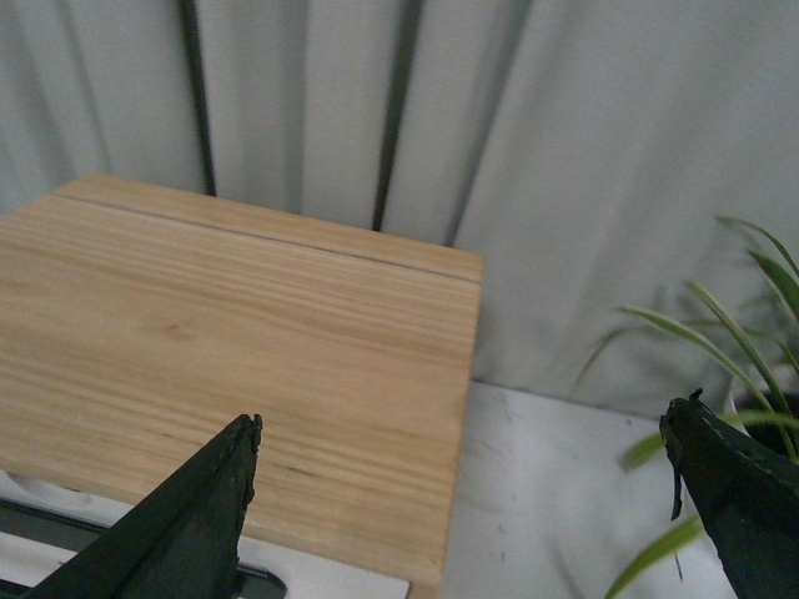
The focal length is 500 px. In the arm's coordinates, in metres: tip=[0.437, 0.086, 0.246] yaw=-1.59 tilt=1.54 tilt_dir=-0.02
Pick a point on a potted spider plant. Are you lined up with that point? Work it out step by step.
Potted spider plant: pixel (764, 398)
Spot straight below the gripper: below the image
Offset right in the image ≈ 0.324 m
Offset up in the image ≈ 0.241 m
Image right, in the arm's axes = (cos(yaw), sin(yaw)) = (cos(-1.59), sin(-1.59)) = (-0.019, -1.000)
Image up, in the arm's axes = (-sin(yaw), cos(yaw)) = (1.000, -0.019)
Move = offset right × image right + offset up × image up = 0.324 × (-0.019, -1.000) + 0.241 × (1.000, -0.019) = (0.235, -0.329) m
Goal = tip + move = (0.437, 0.086) + (0.235, -0.329) = (0.672, -0.243) m
Length of the move = √(0.235² + (-0.329)²) = 0.404 m
Lined up (within 0.02 m)? 0.404 ≥ 0.02, so no
